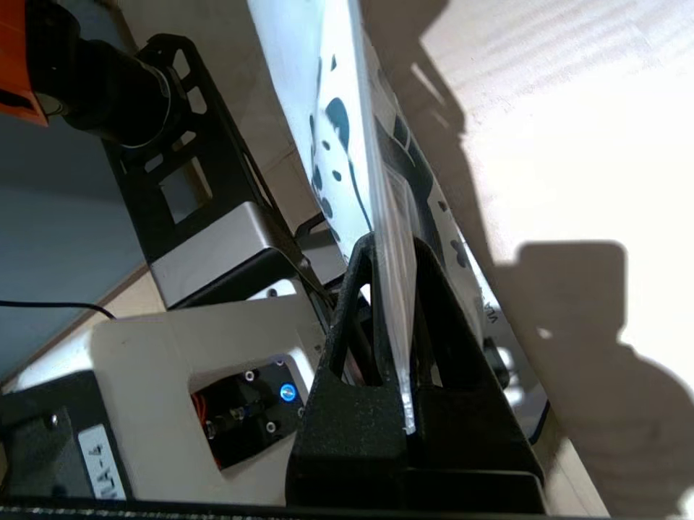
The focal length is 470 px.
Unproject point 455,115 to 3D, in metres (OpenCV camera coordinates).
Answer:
(0.065, -0.088, 0.281)

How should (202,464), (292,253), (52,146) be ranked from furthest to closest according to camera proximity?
(52,146) → (292,253) → (202,464)

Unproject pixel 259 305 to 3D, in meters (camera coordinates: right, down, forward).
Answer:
(-0.070, 0.036, 0.373)

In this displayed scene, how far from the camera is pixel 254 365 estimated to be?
340mm

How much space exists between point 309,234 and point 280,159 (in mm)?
362

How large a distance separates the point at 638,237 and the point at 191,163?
43.6 centimetres

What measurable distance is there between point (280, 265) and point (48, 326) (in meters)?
1.516

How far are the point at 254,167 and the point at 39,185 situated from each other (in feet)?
2.234

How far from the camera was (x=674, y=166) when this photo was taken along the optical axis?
9.17 inches

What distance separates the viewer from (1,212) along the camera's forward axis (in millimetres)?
937

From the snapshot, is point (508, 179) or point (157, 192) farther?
point (157, 192)

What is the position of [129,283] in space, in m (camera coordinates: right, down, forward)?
(-0.759, 0.081, 1.612)

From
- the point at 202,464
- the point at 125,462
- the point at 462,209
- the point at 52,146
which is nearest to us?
the point at 125,462

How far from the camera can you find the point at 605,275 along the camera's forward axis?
24.7 centimetres

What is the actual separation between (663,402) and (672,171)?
0.119 m

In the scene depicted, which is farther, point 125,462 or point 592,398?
point 592,398

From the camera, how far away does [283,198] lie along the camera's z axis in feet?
4.007

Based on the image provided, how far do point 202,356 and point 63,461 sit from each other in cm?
9.7

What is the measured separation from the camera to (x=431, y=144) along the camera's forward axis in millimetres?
285

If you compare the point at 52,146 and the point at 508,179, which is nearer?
the point at 508,179

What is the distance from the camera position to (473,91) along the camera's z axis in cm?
27.6

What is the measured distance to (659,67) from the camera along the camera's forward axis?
0.236 m

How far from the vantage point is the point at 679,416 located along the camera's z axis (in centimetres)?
23.2
